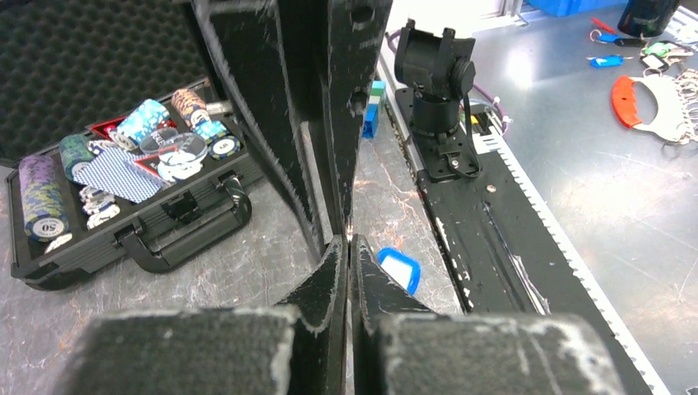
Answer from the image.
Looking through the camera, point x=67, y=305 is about 38.7 centimeters away.
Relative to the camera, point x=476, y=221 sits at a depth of 40.5 centimeters.
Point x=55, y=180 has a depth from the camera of 43.5 centimeters.
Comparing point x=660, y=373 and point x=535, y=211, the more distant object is point x=535, y=211.
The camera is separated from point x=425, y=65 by 39.7 centimeters.
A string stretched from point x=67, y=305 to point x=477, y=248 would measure 45.3 centimeters.
